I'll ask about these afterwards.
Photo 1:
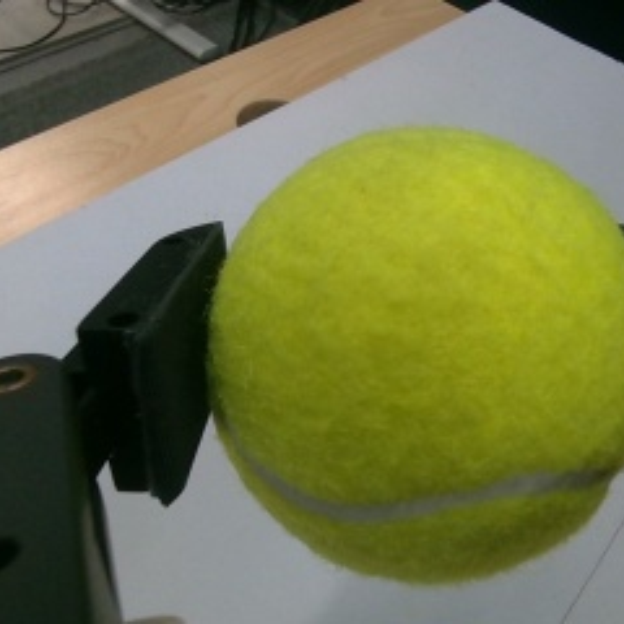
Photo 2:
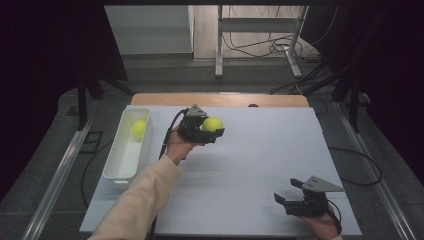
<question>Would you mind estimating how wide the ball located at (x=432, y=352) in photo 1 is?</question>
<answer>6.4 centimeters</answer>
